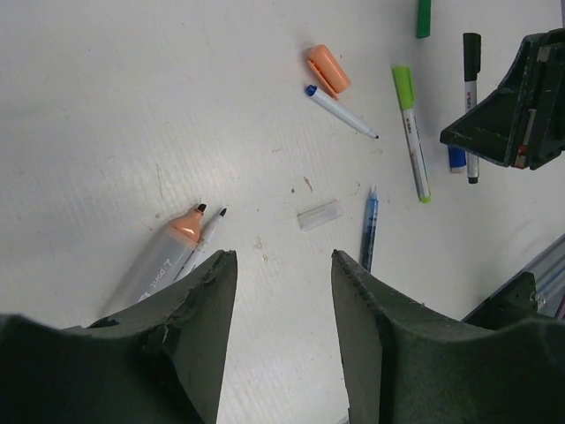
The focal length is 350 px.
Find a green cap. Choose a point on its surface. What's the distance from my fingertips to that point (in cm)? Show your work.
Where the fingertips would meet: at (283, 257), depth ≈ 14.9 cm
Green cap: at (401, 72), depth ≈ 33.1 cm
Forward = object depth - fingertip depth = 33.1 - 14.9 = 18.2 cm
Right of the fingertips ≈ 11.4 cm
Down from the fingertips ≈ -15.5 cm
Total distance = √(forward² + right² + down²) = √(18.2² + 11.4² + (-15.5)²) = 26.5 cm
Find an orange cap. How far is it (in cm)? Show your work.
Position in the image: (322, 62)
Edges: (312, 48), (342, 90)
Span in the image = √((342 - 312)² + (90 - 48)²) = 52 px
True span ≈ 4.1 cm
Depth = focal length × true span / span in the image = 350 × 4.1 / 52 = 27.6 cm
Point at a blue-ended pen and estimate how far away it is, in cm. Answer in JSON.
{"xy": [372, 209], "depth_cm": 32.9}
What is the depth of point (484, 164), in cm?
42.3
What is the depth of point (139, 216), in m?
0.23
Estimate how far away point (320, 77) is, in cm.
28.4
